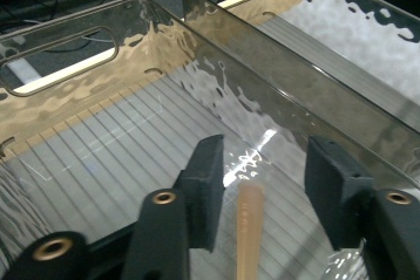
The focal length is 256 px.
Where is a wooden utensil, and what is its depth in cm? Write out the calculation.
Pixel: (249, 233)
Edge pixels: (236, 229), (260, 230)
Size in the image = √((260 - 236)² + (230 - 229)²) = 24 px
Real size ≈ 1.8 cm
Distance = focal length · real size / size in the image = 256 · 1.8 / 24 = 19.2 cm
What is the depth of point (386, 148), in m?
0.17
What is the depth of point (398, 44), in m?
0.27
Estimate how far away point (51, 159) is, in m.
0.20
